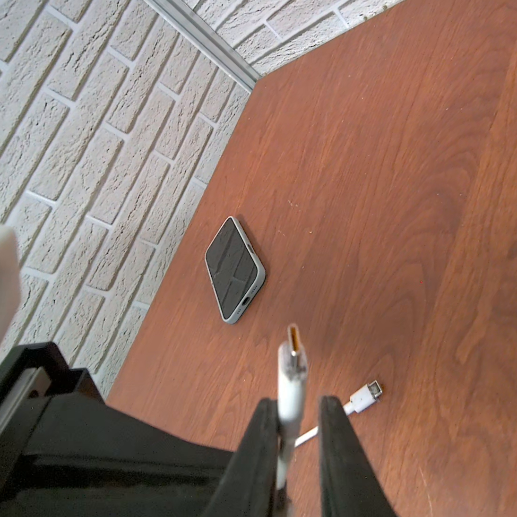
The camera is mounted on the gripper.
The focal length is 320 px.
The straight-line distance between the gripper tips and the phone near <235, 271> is 0.31 meters.
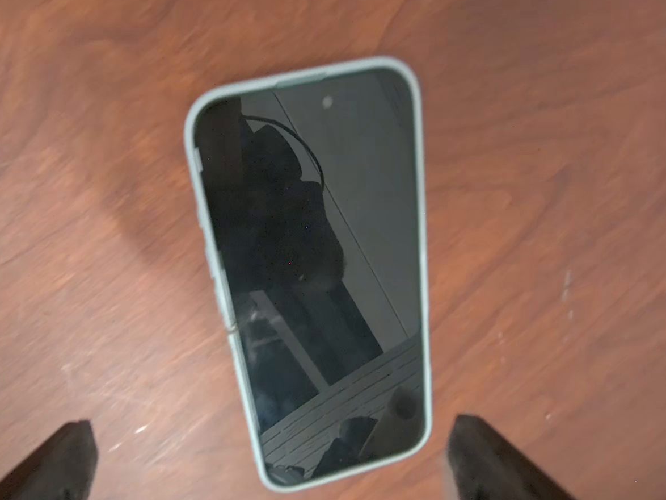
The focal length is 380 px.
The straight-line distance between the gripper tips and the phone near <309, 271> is 0.05 meters.
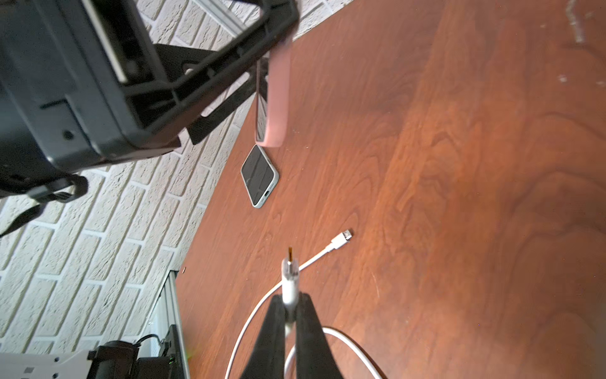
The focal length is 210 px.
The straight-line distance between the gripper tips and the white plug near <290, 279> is 0.02 meters.
